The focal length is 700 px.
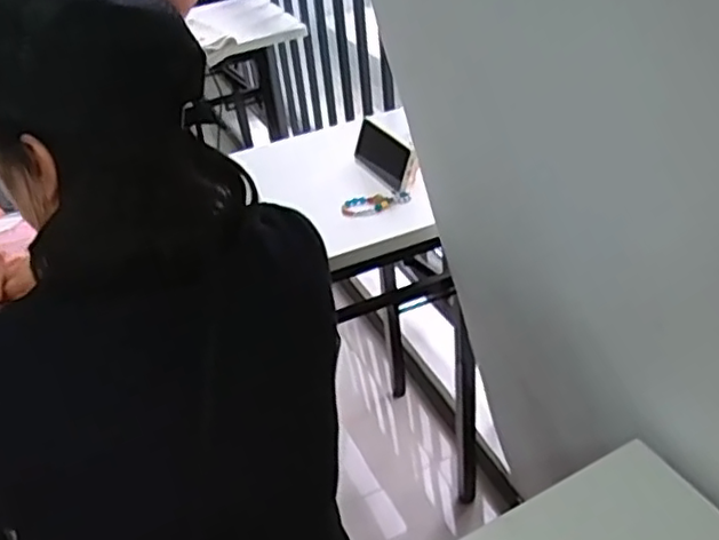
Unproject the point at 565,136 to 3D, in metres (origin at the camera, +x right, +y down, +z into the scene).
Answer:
(0.181, -0.117, 0.617)

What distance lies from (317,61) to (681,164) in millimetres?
1717

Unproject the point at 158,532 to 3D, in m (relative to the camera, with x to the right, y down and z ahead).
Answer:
(-0.185, 0.241, 0.647)

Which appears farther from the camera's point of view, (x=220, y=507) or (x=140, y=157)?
(x=220, y=507)

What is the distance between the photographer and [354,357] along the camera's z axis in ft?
7.453

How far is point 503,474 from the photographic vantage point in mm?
1519

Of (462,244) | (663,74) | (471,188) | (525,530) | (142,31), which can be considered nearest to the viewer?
(663,74)

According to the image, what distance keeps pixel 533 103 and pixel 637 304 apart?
20.2 centimetres

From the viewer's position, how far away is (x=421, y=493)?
2.188m

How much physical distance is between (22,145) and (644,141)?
0.484m

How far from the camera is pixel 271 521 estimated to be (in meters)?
0.693

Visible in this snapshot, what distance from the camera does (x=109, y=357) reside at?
62.1 cm

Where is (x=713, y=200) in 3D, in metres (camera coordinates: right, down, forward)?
(0.250, -0.049, 0.495)

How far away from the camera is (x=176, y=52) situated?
1.926 ft

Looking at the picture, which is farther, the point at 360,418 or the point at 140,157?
the point at 360,418

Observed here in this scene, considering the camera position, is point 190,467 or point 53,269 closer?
point 53,269

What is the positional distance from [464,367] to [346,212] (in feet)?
1.416

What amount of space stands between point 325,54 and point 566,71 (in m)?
1.507

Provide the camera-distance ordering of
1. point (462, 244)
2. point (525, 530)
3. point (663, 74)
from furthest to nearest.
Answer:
point (462, 244)
point (525, 530)
point (663, 74)

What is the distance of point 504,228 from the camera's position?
78.5 centimetres

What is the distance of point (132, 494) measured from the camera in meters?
0.644

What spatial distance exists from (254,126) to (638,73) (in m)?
2.282

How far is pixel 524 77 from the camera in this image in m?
0.633
